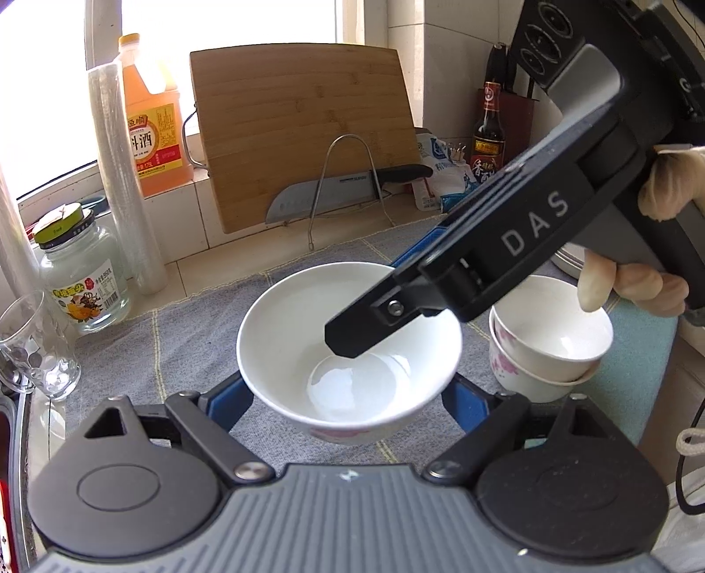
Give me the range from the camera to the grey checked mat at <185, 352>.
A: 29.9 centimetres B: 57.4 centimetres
A
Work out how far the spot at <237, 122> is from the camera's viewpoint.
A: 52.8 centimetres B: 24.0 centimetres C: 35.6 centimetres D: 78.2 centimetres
C
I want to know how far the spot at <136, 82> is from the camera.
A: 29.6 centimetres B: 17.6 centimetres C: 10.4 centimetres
A
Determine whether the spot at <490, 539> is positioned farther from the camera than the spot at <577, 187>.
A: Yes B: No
B
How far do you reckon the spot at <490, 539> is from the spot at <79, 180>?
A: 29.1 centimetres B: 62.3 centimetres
B
